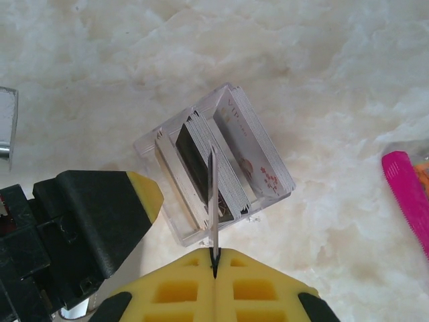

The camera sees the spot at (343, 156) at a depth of 10.2 inches.
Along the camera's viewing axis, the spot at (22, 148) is 11.7 inches out.
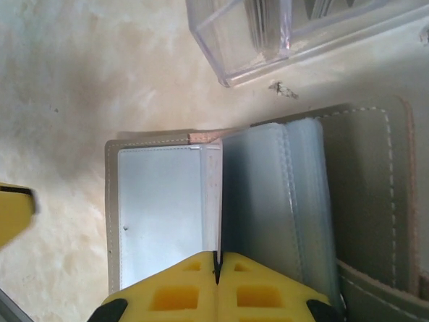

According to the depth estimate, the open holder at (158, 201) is 6.0 inches from the camera.
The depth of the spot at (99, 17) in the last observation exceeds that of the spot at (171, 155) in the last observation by 1.6 inches.
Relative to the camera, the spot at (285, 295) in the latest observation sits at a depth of 2.5 inches.
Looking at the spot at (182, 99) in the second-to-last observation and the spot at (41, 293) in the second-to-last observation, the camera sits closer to the spot at (41, 293) in the second-to-last observation.
